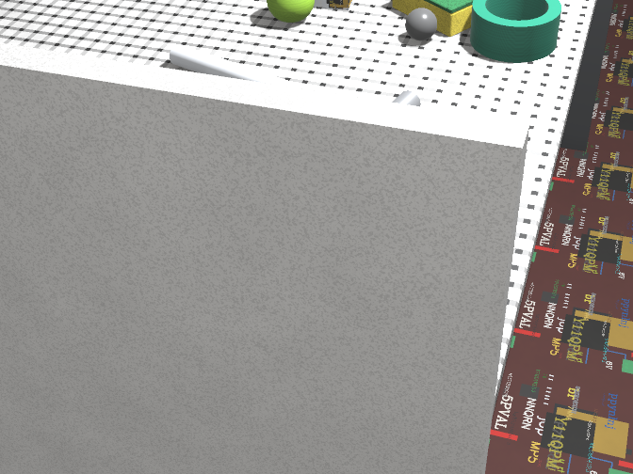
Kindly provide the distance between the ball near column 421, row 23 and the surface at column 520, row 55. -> 13 cm
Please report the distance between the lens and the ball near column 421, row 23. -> 110 cm
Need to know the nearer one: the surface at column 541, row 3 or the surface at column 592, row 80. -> the surface at column 541, row 3
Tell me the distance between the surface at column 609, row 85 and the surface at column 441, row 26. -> 149 cm
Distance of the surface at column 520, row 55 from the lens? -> 107 cm
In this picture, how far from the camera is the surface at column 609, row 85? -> 246 cm
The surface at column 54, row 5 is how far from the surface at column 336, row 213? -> 92 cm
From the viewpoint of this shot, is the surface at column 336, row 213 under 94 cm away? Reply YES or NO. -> YES
